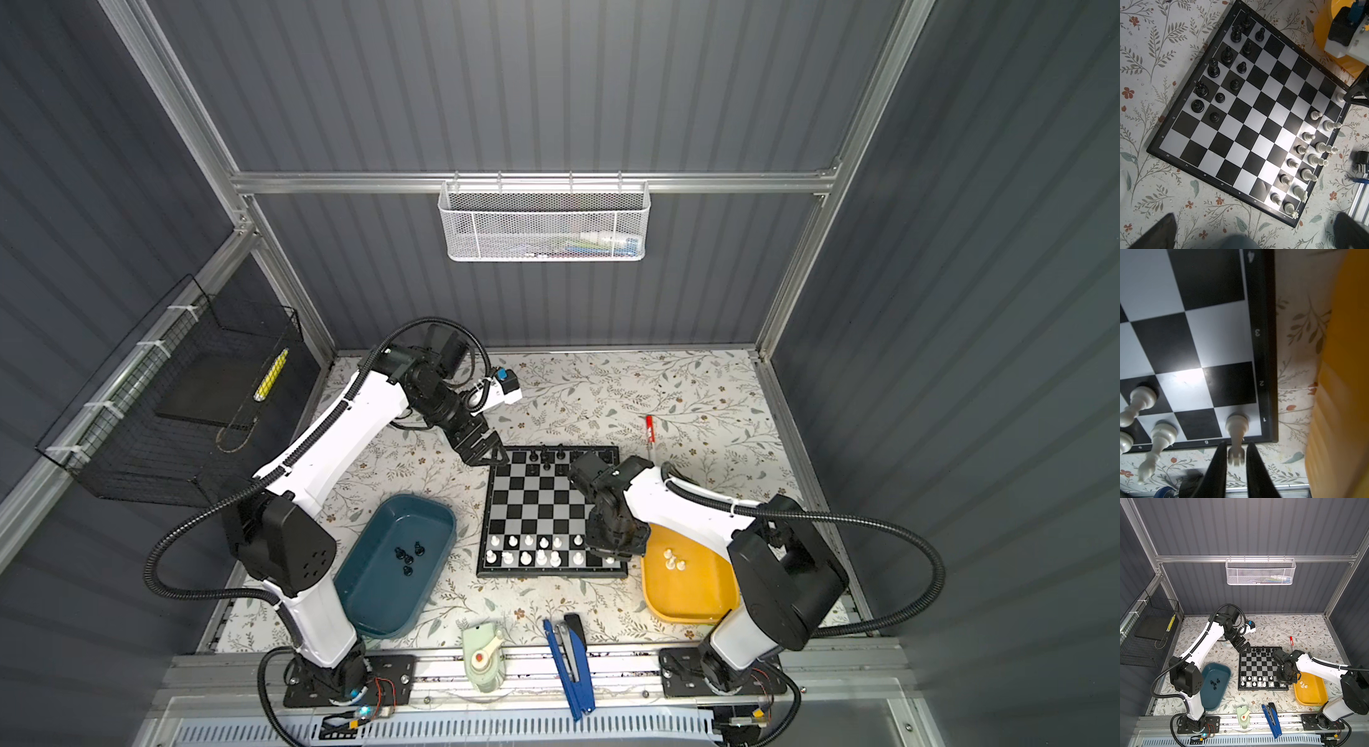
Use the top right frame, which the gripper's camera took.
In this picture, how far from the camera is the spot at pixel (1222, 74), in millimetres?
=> About 277 millimetres.
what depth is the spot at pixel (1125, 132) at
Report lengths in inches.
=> About 10.4 inches.
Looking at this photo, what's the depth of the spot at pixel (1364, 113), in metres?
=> About 0.343 metres.
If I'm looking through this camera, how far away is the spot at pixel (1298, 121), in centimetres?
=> About 29.7 centimetres.
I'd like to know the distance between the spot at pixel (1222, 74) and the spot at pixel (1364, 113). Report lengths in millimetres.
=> About 317 millimetres.
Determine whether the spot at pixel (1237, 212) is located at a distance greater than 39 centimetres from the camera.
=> No.
